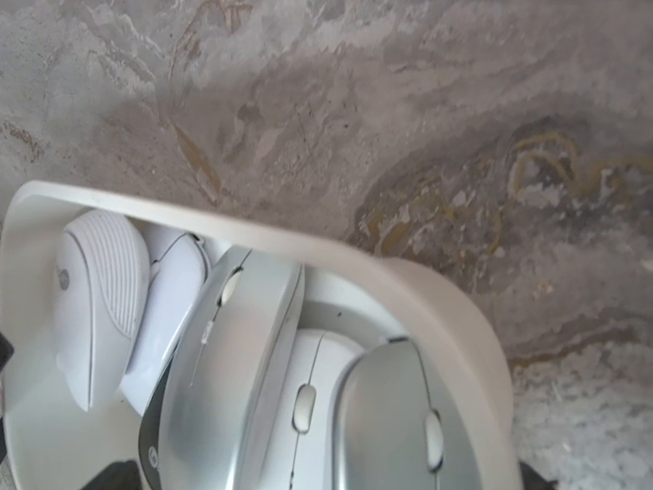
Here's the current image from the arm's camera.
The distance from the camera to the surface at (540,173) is 12.1 centimeters.
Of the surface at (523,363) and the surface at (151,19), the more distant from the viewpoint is the surface at (151,19).
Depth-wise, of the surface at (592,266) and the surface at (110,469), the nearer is the surface at (110,469).
